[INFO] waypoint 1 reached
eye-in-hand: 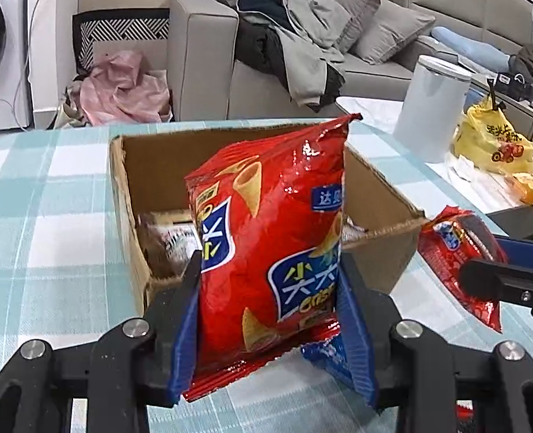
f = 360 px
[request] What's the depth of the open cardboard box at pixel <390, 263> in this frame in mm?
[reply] The open cardboard box at pixel <390, 263> sits 257 millimeters from the camera.
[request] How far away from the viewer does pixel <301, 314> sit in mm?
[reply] The depth of pixel <301, 314> is 107 millimeters.
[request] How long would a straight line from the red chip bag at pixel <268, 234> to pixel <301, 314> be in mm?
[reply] Measured point to point, the red chip bag at pixel <268, 234> and pixel <301, 314> are 28 millimeters apart.
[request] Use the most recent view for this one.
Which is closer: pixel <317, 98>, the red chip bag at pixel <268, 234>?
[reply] From the camera's viewpoint, the closer of pixel <317, 98> and the red chip bag at pixel <268, 234> is the red chip bag at pixel <268, 234>.
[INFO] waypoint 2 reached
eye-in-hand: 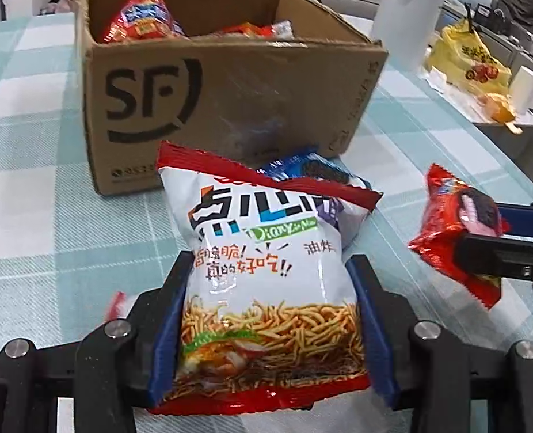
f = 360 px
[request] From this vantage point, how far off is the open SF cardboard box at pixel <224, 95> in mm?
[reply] From the lens, the open SF cardboard box at pixel <224, 95> is about 196 millimeters away.
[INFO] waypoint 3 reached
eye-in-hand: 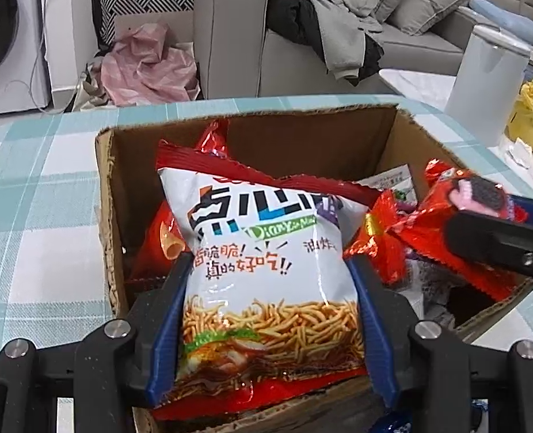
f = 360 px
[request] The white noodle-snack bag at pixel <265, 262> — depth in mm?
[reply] The range from the camera to the white noodle-snack bag at pixel <265, 262> is 104 millimeters.
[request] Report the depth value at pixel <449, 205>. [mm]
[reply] By my estimate, pixel <449, 205> is 129 millimeters from the camera.
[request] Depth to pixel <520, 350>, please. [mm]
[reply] The distance between the lens and pixel <520, 350> is 64 millimeters.
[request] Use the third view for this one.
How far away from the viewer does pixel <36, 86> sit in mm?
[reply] The depth of pixel <36, 86> is 1149 millimeters.
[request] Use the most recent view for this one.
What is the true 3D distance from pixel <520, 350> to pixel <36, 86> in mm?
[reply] The 3D distance between pixel <520, 350> and pixel <36, 86> comes to 1566 millimeters.
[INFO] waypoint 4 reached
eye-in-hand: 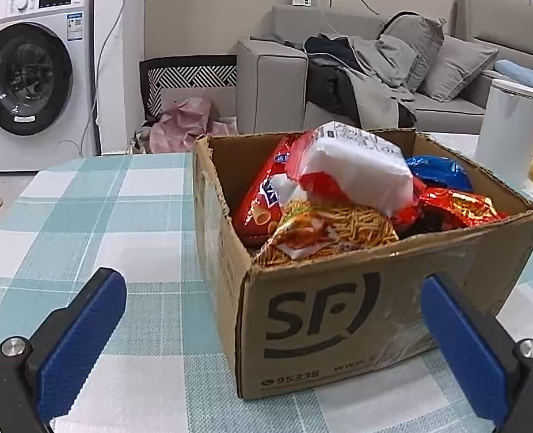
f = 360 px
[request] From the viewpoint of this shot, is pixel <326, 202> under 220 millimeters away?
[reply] Yes.
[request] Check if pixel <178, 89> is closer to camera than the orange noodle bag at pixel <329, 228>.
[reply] No.
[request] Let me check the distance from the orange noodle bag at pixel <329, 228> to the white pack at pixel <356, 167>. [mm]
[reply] A straight line from the orange noodle bag at pixel <329, 228> to the white pack at pixel <356, 167> would be 30 millimeters long.
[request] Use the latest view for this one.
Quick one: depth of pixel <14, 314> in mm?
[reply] The distance between the lens and pixel <14, 314> is 215 millimeters.
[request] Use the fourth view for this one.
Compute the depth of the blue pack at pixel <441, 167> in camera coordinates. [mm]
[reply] The distance between the camera and the blue pack at pixel <441, 167> comes out to 226 millimeters.
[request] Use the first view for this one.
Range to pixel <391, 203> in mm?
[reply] The range from the camera to pixel <391, 203> is 274 millimeters.
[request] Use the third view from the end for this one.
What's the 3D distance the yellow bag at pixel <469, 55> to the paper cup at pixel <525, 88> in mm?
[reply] The Euclidean distance from the yellow bag at pixel <469, 55> to the paper cup at pixel <525, 88> measures 202 millimeters.
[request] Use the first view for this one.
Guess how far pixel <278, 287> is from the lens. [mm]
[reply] From the lens, pixel <278, 287> is about 102 millimeters away.
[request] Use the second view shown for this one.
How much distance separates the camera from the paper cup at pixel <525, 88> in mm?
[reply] The depth of the paper cup at pixel <525, 88> is 767 millimeters.
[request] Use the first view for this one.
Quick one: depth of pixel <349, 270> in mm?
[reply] Pixel <349, 270> appears at a camera distance of 113 millimeters.
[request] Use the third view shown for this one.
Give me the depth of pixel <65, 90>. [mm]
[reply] The camera depth at pixel <65, 90> is 1226 millimeters.
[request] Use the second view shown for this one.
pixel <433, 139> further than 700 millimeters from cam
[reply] No.
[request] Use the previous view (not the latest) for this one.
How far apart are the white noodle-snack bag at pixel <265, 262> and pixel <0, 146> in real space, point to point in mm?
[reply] As the crow flies, the white noodle-snack bag at pixel <265, 262> to pixel <0, 146> is 394 millimeters.
